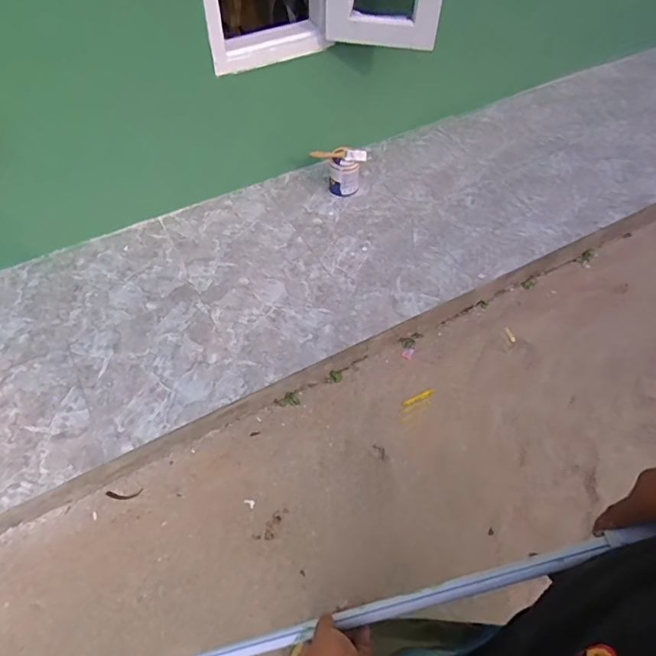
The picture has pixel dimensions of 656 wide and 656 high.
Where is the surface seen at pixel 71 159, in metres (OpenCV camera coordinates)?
(-0.823, -0.541, 1.577)

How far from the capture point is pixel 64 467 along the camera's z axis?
1.24 m

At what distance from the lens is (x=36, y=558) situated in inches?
48.40

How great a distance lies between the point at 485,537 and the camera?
126.6 cm

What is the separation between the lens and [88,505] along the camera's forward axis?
1.30 metres

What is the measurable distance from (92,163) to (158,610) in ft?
4.42

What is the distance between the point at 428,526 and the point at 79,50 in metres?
1.60

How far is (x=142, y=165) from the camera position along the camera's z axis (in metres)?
1.71

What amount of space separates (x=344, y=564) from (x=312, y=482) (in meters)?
0.23

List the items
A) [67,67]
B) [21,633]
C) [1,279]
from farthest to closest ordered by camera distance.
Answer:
[1,279] > [67,67] > [21,633]

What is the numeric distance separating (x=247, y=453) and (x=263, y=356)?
0.914 ft

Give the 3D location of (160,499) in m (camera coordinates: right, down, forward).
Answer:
(-0.446, 0.458, 1.312)

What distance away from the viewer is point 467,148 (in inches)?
80.85

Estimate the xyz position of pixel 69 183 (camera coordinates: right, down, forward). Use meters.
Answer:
(-0.853, -0.479, 1.626)

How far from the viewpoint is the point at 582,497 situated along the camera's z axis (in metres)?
1.33

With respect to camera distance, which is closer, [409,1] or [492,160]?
[409,1]

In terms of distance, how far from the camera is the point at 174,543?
1260 mm

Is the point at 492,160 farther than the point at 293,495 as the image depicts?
Yes

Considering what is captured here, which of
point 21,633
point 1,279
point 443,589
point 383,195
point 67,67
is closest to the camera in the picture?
point 443,589

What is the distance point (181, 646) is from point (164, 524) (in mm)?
283

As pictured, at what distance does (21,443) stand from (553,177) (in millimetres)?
2077

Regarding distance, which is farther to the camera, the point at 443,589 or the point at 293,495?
the point at 293,495

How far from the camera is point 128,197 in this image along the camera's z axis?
5.802 feet
